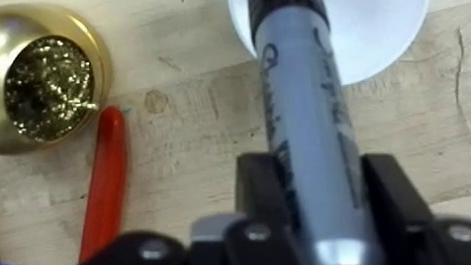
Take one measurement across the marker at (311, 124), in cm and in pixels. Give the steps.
Real size: about 1.9 cm
Opposite edges: (267, 135), (347, 116)
Apparent size = sqrt((347 - 267)^2 + (135 - 116)^2) = 82 px
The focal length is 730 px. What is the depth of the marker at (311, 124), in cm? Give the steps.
Depth = focal length * real size / apparent size = 730 * 1.9 / 82 = 16.9 cm
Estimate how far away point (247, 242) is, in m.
0.125
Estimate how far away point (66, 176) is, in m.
0.369
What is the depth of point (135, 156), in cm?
36.5
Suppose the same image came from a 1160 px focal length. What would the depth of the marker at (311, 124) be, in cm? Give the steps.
Depth = focal length * real size / apparent size = 1160 * 1.9 / 82 = 26.9 cm
